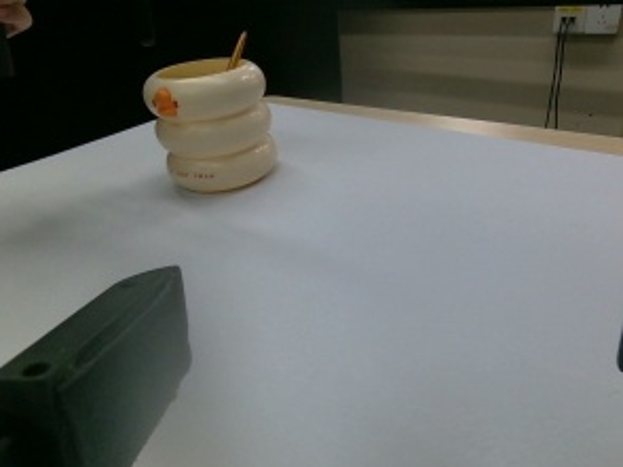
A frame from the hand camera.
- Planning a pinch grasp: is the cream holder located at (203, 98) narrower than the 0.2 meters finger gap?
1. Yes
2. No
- 1. Yes
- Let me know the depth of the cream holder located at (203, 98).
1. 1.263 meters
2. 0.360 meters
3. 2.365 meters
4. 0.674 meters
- 2. 0.360 meters
